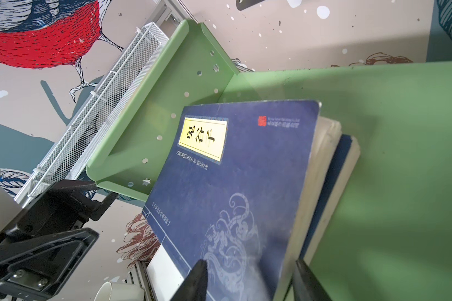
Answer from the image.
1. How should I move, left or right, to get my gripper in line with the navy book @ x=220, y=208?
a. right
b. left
b.
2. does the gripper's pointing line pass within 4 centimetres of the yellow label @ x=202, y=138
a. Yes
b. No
b.
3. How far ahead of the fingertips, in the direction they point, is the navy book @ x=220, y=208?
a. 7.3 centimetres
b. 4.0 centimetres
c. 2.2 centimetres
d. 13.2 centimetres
b.
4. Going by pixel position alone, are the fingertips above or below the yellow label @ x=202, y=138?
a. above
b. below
b.
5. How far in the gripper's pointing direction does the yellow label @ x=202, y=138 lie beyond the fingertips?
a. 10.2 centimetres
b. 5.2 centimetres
a.
